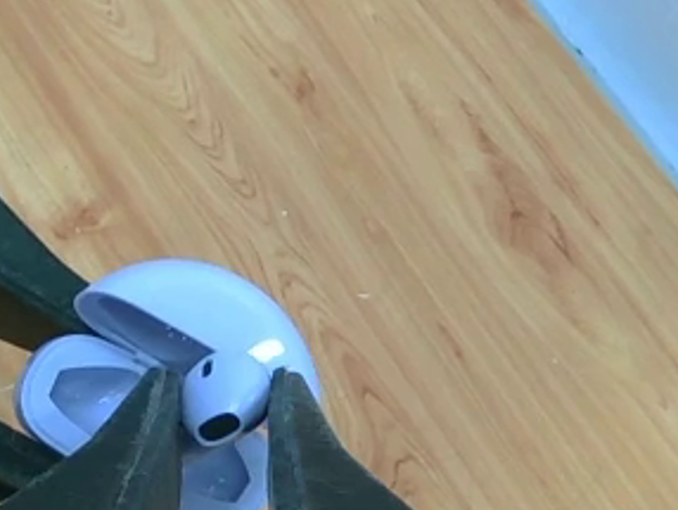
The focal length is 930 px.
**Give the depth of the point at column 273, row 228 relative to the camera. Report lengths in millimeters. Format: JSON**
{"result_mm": 516}

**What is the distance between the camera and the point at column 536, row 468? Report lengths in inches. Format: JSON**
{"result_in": 20.2}

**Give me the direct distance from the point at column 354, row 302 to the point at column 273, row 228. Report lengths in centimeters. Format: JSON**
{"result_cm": 6.1}

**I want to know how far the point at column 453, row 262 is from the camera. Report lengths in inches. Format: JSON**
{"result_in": 22.2}

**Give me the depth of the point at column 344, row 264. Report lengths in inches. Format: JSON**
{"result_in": 20.7}

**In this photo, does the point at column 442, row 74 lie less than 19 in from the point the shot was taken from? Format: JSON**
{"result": false}

